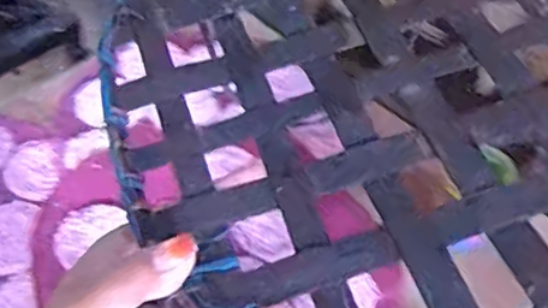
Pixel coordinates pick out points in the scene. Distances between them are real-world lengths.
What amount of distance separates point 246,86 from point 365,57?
0.055 m

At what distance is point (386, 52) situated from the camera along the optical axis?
32.0 centimetres

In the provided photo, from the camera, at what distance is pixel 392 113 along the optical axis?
11.72 inches

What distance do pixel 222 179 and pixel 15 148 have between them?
1.756ft

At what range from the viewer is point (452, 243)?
260 millimetres

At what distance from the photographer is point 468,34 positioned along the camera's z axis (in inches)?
12.68

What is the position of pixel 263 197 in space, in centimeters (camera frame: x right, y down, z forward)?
(-0.4, 1.8, 28.3)

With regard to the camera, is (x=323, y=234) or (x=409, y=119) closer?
(x=323, y=234)

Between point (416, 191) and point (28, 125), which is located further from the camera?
point (28, 125)

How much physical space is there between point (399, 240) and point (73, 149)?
561 mm

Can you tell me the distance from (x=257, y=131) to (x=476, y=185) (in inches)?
3.57

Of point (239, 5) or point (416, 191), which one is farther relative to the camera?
point (239, 5)

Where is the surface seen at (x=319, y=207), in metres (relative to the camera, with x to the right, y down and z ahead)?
(0.017, 0.021, 0.277)

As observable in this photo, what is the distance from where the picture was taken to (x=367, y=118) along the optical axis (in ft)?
0.981

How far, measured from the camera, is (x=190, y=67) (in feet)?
1.065

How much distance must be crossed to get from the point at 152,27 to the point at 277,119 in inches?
3.30

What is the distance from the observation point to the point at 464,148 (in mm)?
285

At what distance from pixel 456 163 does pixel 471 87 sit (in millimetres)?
39

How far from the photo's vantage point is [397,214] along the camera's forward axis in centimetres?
27.2

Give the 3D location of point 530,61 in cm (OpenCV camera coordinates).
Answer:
(10.9, -3.9, 30.8)

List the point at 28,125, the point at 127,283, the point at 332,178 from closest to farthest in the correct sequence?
the point at 127,283 → the point at 332,178 → the point at 28,125

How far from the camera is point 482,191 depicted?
0.894ft

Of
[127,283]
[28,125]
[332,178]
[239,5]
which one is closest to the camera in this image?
[127,283]
